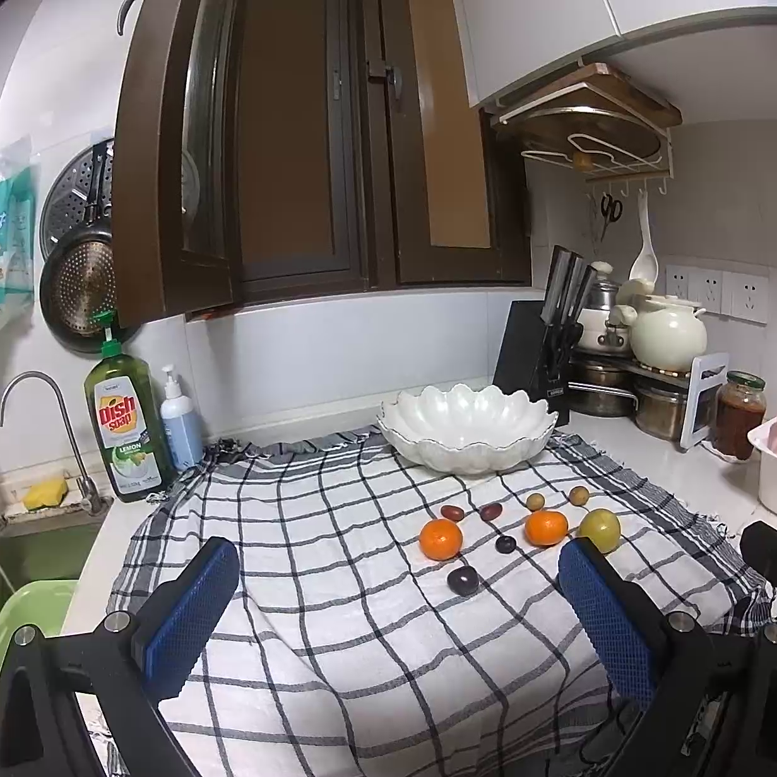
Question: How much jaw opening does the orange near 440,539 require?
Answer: 1.7 inches

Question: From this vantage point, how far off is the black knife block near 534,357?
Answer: 25.5 inches

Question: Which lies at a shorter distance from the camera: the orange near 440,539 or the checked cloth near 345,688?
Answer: the checked cloth

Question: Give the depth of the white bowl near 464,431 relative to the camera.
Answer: 27.2 inches

